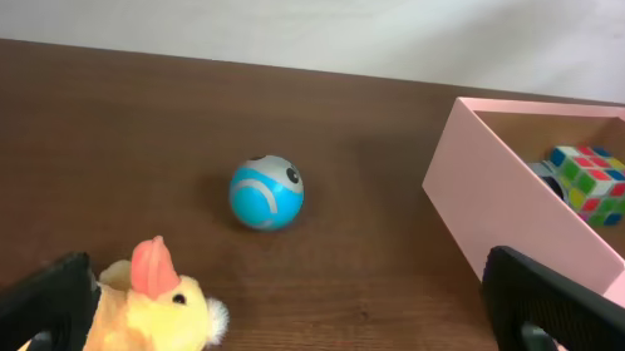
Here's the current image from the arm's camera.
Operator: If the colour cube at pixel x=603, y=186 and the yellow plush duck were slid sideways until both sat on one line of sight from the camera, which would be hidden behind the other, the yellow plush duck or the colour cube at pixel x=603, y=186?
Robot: The colour cube.
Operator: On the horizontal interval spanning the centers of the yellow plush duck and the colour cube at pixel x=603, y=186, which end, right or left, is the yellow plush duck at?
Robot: Left.
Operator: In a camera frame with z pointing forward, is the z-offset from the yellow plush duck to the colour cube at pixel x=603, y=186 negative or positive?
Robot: Positive.
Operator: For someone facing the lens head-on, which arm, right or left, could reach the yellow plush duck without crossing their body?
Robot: Right.
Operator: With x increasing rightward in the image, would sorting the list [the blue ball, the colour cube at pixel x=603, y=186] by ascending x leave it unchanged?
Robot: Yes.
